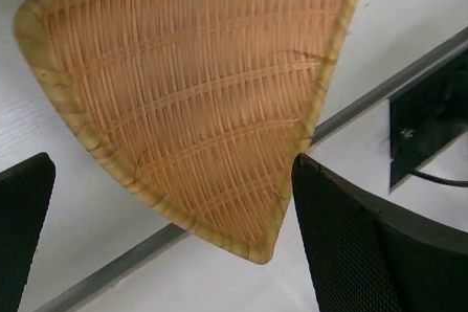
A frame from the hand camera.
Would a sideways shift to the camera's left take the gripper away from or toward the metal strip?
toward
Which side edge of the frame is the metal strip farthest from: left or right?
right
